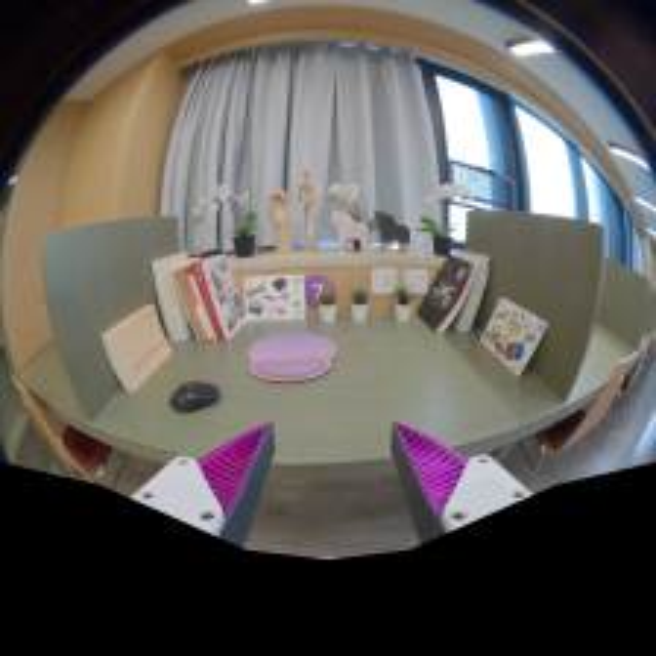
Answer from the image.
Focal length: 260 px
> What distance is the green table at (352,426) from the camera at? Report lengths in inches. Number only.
16.1
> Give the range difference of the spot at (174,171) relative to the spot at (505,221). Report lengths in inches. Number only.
13.4
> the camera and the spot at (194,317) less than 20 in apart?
No.
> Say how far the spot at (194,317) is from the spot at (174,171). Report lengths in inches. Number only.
33.6
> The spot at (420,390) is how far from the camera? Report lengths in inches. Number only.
19.2
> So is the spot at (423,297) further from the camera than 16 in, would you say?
Yes.
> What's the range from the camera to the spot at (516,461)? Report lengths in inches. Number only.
30.9
